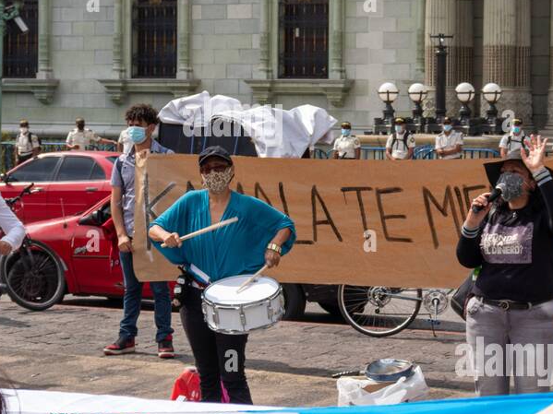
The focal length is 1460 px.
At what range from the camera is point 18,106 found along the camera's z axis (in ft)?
117

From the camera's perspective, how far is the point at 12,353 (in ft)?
39.9

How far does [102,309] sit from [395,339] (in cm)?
352

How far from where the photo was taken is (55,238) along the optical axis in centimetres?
1508

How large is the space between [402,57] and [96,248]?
58.6 ft

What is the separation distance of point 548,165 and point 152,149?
3.76 m

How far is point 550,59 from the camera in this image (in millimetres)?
30139

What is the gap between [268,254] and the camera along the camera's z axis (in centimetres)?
887

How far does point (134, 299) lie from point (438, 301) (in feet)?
9.77

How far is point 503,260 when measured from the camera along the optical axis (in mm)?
8163

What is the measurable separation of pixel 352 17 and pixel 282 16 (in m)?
1.73

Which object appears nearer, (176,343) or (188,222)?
(188,222)

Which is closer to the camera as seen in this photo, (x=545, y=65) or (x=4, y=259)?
(x=4, y=259)

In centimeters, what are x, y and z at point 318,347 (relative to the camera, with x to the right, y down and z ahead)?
(36, 122, 1276)

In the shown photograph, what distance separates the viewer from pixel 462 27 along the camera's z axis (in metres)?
30.7

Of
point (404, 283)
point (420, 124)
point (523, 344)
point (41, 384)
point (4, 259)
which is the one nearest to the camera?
point (523, 344)

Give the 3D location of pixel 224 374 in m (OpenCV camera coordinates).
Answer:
(-0.30, 0.98, 8.57)

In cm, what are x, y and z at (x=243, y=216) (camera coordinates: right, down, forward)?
(-20, 6, 896)

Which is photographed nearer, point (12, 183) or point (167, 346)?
point (167, 346)

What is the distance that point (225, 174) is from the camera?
30.0ft

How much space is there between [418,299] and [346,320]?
78 centimetres

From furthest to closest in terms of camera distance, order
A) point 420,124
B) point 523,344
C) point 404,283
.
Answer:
point 420,124 > point 404,283 > point 523,344

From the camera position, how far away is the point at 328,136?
84.3ft
